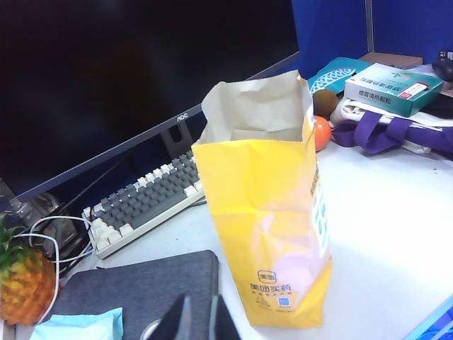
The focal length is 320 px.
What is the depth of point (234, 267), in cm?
34.9
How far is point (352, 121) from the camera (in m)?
0.665
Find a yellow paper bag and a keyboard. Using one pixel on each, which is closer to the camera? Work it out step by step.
Yellow paper bag: pixel (253, 151), depth ≈ 26.1 cm
Keyboard: pixel (140, 205), depth ≈ 65.2 cm
Comparison: 26.1 < 65.2
Closer to the camera: yellow paper bag
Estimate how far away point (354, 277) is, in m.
0.439
